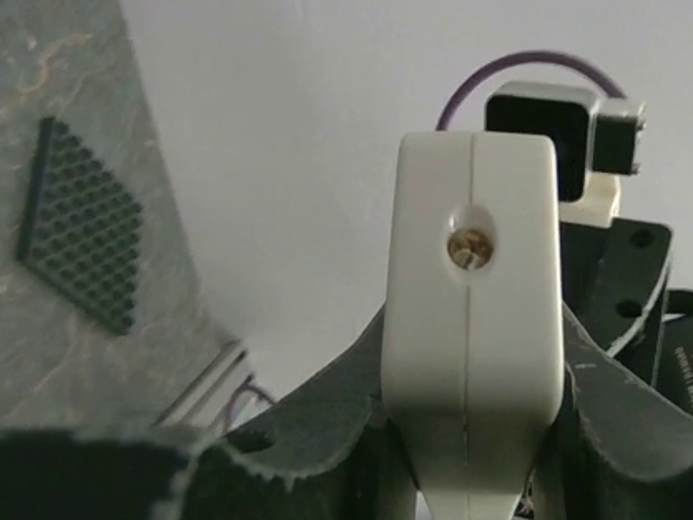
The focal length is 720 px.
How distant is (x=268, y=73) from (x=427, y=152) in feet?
2.496

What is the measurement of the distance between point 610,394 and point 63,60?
0.631 meters

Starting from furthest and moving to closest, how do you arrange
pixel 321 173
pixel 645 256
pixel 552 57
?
pixel 321 173, pixel 552 57, pixel 645 256

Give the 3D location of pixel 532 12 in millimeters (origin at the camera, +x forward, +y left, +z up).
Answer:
(761, -206, 277)

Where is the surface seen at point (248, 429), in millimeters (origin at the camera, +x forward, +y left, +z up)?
(83, 10, -18)

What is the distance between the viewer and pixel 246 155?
84.2cm

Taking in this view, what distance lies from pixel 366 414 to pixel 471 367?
0.014 meters

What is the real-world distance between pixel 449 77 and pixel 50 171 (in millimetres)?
421

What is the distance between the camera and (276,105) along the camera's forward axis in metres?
0.826

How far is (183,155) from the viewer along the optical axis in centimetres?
82.6

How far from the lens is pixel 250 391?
88.3cm

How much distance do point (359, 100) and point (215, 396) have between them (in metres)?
0.351

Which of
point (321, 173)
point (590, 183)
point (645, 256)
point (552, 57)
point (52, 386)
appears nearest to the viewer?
point (645, 256)

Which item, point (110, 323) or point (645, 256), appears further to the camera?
point (110, 323)

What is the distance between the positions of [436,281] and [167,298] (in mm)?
666

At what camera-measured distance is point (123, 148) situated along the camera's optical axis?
27.75 inches

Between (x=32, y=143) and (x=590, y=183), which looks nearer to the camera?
(x=590, y=183)

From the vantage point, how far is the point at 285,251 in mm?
862

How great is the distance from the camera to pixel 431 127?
805 millimetres

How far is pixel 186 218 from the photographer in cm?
83.2

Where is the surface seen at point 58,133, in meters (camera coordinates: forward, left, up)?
(0.585, 0.213, 0.097)

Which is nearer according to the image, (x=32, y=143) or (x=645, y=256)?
(x=645, y=256)

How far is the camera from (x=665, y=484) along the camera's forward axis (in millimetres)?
40
